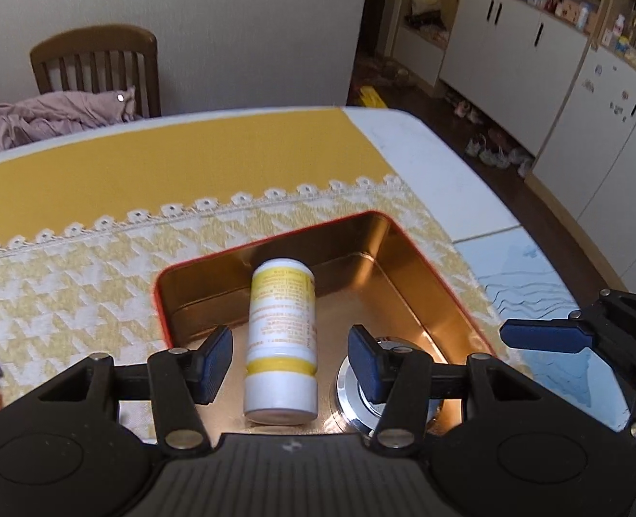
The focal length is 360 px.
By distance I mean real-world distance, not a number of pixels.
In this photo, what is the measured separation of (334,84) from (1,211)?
1.180 m

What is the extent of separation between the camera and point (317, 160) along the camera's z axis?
16.34 inches

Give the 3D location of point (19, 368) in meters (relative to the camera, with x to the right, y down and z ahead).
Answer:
(-0.234, 0.091, 0.203)

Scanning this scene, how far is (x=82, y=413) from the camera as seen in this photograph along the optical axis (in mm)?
59

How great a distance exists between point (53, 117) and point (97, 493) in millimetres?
997

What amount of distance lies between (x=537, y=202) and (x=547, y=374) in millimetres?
1835

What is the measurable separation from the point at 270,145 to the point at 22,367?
36.0cm

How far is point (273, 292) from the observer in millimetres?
233

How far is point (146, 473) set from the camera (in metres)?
0.048

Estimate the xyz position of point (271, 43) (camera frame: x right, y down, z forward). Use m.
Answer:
(-0.141, -0.694, 1.008)

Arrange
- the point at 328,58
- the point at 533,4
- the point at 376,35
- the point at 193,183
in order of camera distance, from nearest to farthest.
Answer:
the point at 193,183 → the point at 328,58 → the point at 533,4 → the point at 376,35

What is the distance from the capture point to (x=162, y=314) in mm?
195

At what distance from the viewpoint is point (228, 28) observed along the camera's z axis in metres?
0.915

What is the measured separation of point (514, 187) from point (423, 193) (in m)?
1.737

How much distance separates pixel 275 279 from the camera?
0.238m

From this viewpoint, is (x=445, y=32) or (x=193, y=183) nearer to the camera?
(x=193, y=183)

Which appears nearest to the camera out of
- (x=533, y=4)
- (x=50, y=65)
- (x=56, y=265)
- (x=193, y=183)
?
(x=56, y=265)

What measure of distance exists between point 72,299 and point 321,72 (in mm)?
1169

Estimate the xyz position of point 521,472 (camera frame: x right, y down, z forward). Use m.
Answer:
(0.036, 0.037, 0.047)

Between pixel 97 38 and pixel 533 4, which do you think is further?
pixel 533 4

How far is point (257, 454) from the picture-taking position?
0.057 m

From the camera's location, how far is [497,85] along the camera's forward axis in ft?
5.980
